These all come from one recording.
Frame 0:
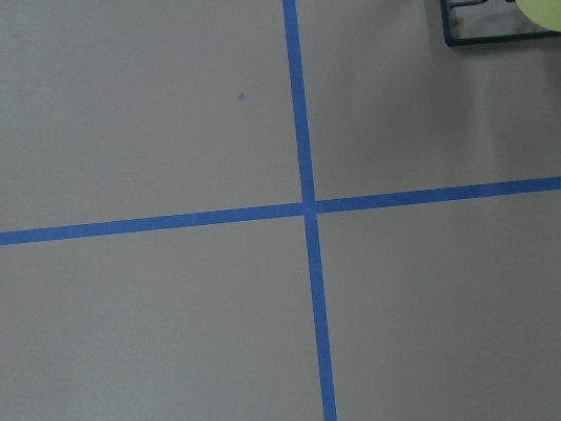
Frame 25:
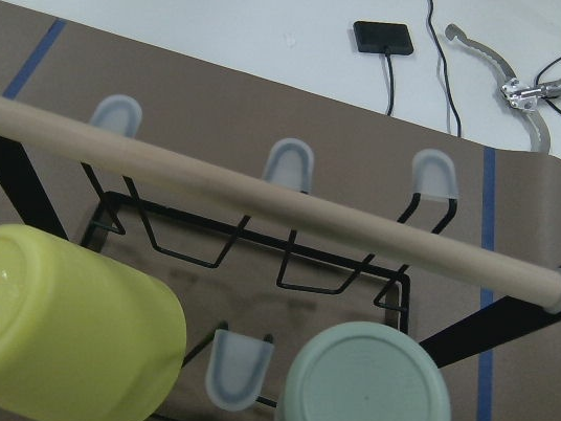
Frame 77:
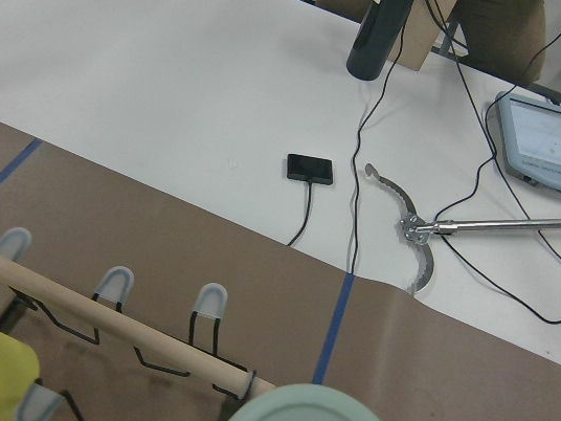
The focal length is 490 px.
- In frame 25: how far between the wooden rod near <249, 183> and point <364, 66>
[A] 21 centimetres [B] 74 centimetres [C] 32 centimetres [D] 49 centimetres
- [D] 49 centimetres
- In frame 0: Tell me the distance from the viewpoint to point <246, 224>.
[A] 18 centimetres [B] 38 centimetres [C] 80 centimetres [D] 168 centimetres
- [B] 38 centimetres
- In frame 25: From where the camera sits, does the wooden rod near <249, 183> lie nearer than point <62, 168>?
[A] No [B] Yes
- [B] Yes
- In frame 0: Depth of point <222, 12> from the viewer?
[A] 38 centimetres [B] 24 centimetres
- [A] 38 centimetres
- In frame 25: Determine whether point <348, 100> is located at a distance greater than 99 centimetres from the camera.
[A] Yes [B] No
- [B] No
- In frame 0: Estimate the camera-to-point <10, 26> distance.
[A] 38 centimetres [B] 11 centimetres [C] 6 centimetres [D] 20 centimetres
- [A] 38 centimetres
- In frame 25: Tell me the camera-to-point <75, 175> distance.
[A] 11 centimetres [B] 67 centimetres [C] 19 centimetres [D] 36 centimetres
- [D] 36 centimetres
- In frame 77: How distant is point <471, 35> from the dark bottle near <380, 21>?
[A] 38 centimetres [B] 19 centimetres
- [A] 38 centimetres
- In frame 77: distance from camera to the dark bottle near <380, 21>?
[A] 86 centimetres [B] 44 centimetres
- [A] 86 centimetres
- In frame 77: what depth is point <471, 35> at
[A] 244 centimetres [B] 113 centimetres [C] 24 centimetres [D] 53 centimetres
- [B] 113 centimetres
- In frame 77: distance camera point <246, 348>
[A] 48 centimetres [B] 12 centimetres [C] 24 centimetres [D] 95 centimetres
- [A] 48 centimetres
